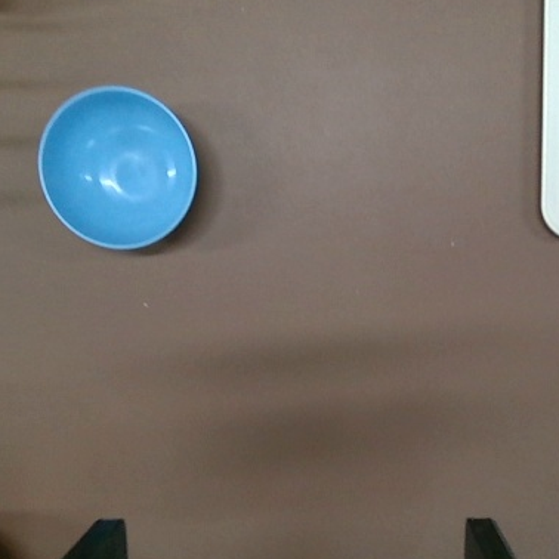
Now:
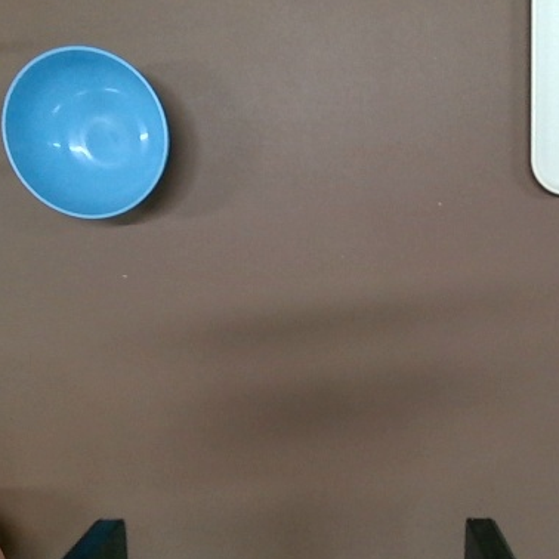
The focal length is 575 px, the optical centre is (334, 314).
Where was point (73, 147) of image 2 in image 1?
[103, 180]
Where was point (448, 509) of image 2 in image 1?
[455, 544]
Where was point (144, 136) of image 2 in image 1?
[172, 172]
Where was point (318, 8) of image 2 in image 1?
[342, 57]
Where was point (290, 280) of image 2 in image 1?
[306, 313]
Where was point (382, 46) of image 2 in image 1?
[401, 94]
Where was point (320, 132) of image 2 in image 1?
[340, 173]
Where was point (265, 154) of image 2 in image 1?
[287, 192]
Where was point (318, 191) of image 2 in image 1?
[337, 228]
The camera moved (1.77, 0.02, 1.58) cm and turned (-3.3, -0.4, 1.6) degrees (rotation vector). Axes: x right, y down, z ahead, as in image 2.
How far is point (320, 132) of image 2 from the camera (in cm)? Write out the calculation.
In image 1: (340, 173)
Lens distortion: small
With the camera's turn undone = (340, 173) rotated by (3.3, 0.4, -1.6) degrees = (340, 137)
Parallax in x = 340 - 320 = 20 px
Pixels from centre = 340 - 334 = 6 px
Depth = (focal length × move right - pixels from centre × move ahead) / parallax = (575 × 1.77 - 6 × 1.58) / 20 = (1017.75 - 9.48) / 20 = 1008.27 / 20 = 50.4 cm
